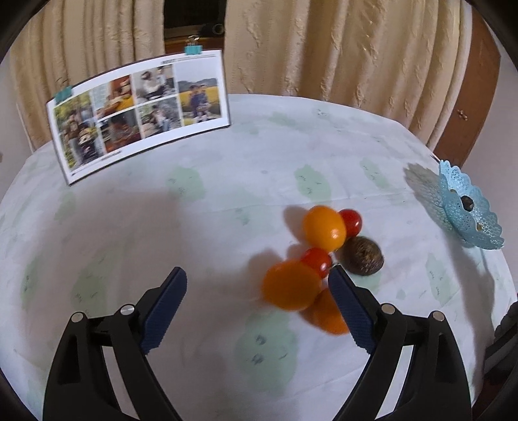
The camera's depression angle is 49 degrees.
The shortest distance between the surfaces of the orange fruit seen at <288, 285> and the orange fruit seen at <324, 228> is 31 millimeters.
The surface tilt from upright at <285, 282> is 73 degrees.
